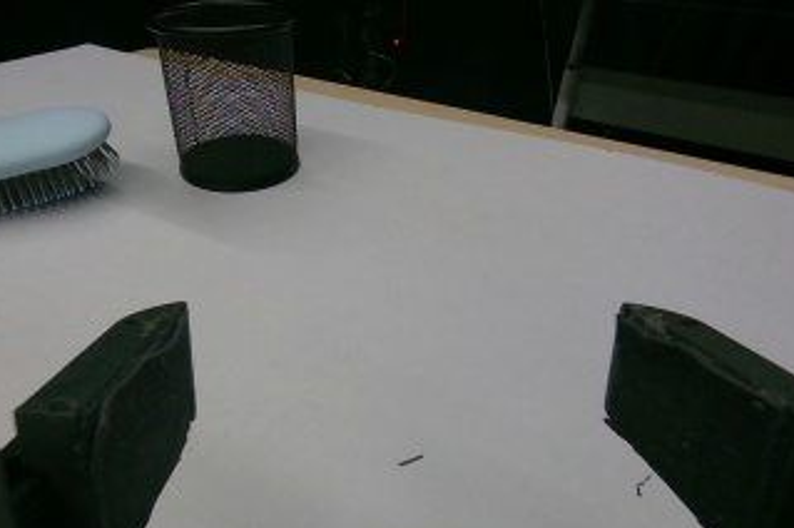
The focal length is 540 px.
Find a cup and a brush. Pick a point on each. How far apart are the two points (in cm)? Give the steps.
Cup: at (222, 38), depth: about 29.5 cm
Brush: at (3, 168), depth: about 30.8 cm
Offset in the image plane: about 14.6 cm
Depth offset = 30.8 - 29.5 = 1.3 cm
Straight-line distance = sqrt(offset in the image plane^2 + depth offset^2) = sqrt(14.6^2 + 1.3^2) = 14.7 cm
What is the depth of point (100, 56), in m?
0.604
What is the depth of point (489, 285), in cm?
27.6
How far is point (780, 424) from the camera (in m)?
0.062
